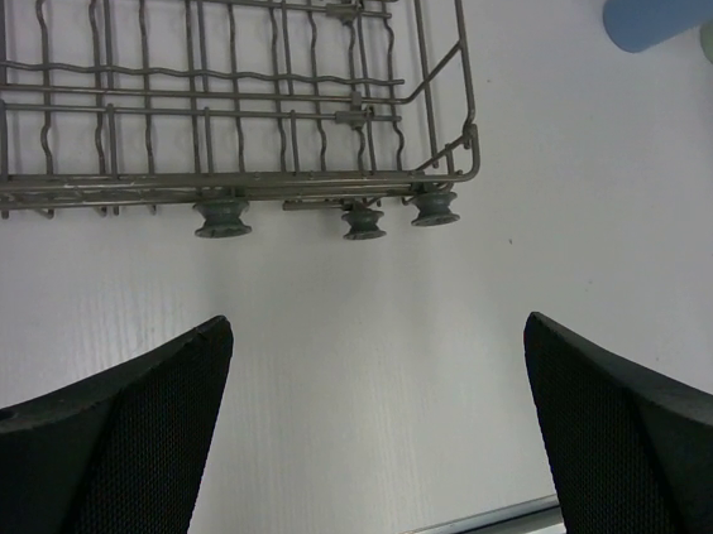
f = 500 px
Q1. Taking depth into account, what's the distance between the point at (280,33) and the point at (558,142) in mm? Format: JSON
A1. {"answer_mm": 246}

Q2. What's the camera's distance to the point at (280,33) in mm? Format: JSON
A2. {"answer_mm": 363}

Q3. what is distance of the point at (153,308) to the camera
Answer in mm. Format: JSON
A3. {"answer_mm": 323}

Q4. Quick one: depth of the point at (558,142) in mm? Format: JSON
A4. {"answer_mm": 420}

Q5. In terms of distance to the camera, which is greater: the point at (617,85) or the point at (138,354)? Format: JSON
A5. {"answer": "point at (617,85)"}

Q6. Estimate, in the real 3D scene, the distance from the point at (617,85) to the point at (274,277). Answer in mm. Format: JSON
A6. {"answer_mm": 360}

Q7. What's the straight distance from the point at (194,333) over to the point at (153,308) in mm? Format: JSON
A7. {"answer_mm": 216}

Q8. Is the point at (274,277) more distant from the camera than 600 mm? Format: JSON
A8. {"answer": false}

